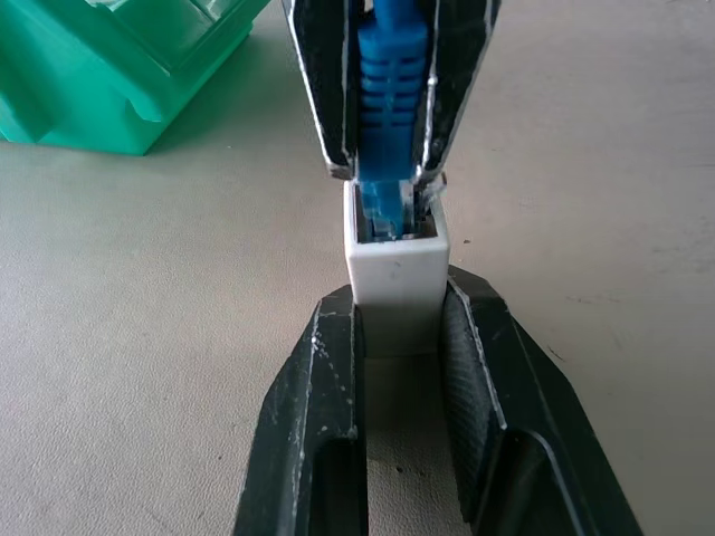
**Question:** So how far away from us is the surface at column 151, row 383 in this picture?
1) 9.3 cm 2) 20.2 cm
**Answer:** 1

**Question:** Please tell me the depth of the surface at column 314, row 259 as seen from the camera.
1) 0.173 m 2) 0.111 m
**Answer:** 2

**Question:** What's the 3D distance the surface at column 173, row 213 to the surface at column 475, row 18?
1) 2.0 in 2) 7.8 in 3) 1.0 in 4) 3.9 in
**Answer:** 4

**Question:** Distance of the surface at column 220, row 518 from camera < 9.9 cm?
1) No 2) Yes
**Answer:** 2

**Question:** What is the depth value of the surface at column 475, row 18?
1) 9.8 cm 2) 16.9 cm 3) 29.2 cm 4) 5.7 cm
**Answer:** 4

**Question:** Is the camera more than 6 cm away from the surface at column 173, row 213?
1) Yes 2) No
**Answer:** 1

